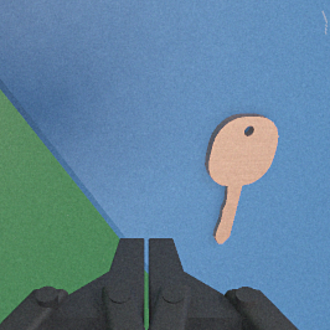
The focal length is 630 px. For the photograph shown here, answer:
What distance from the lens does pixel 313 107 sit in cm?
23.3

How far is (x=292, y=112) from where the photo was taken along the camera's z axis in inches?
9.03

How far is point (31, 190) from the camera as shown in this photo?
1.014m

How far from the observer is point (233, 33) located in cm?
20.4

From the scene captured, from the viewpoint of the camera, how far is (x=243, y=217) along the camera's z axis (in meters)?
0.243

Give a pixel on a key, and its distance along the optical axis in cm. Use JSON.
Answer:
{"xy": [238, 160], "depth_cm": 22.5}

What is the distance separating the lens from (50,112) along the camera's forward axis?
18.9 cm

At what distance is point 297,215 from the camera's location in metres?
0.255
